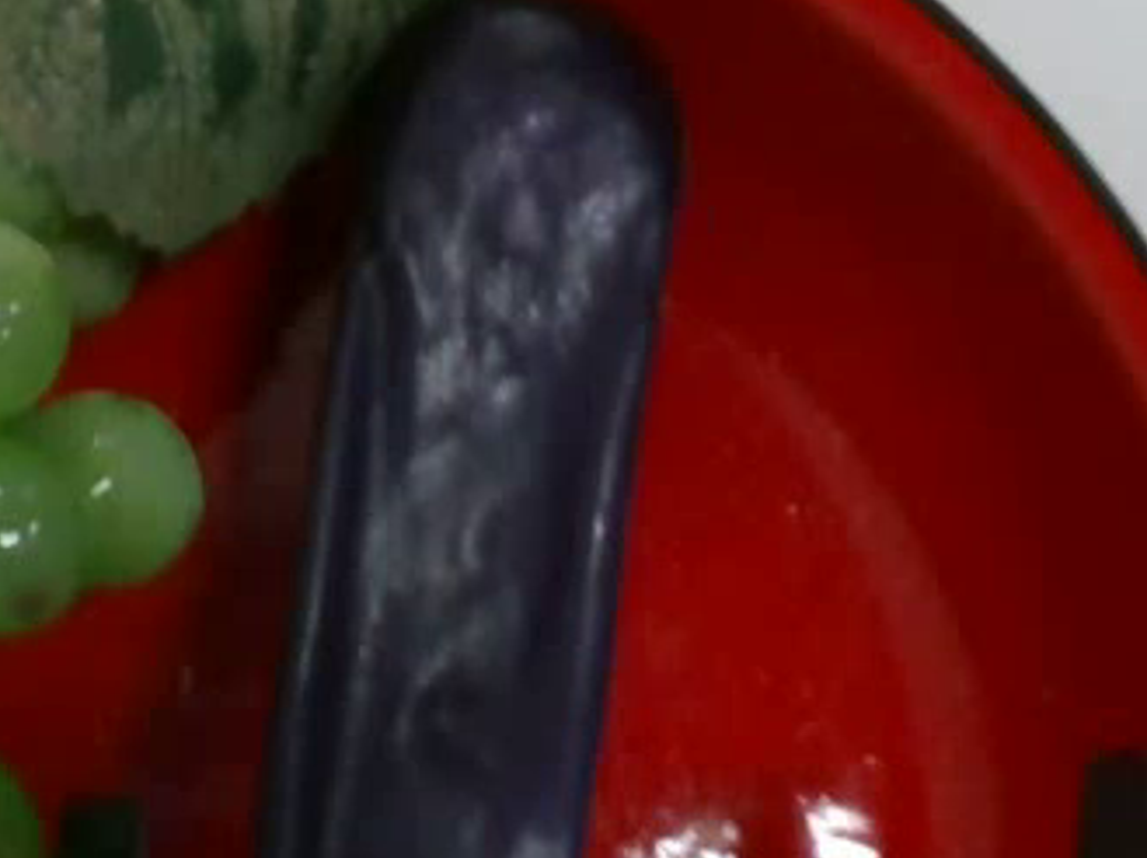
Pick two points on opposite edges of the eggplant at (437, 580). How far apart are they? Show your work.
Physical span: about 3.1 cm
Endpoints: (305, 562), (616, 606)
Span in pixels = sqrt((616 - 305)^2 + (606 - 562)^2) = 314 px
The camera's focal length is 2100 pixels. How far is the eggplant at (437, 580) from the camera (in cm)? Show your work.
Depth = focal length * physical span / span in pixels = 2100 * 3.1 / 314 = 20.7 cm
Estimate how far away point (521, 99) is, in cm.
20.8
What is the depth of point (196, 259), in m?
0.248
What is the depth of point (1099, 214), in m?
0.211
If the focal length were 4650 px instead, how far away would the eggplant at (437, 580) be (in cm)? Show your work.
Depth = focal length * physical span / span in pixels = 4650 * 3.1 / 314 = 45.9 cm
